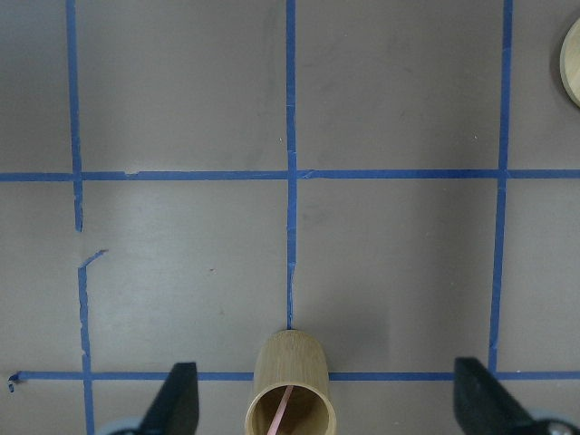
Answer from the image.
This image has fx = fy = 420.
| the surface at (505, 324) observed depth | 50 centimetres |
| line length the surface at (490, 330) to the surface at (446, 132) | 24 centimetres |
| the surface at (516, 233) observed depth | 49 centimetres |
| the surface at (556, 363) camera depth | 50 centimetres |
| line length the surface at (505, 324) to the surface at (516, 233) | 11 centimetres |
| real distance the surface at (556, 363) to the surface at (26, 352) | 64 centimetres |
